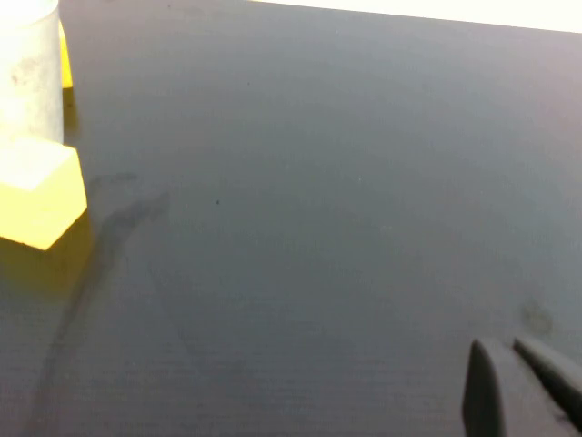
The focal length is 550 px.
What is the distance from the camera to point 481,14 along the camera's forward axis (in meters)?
0.582

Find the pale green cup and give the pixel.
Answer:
(27, 74)
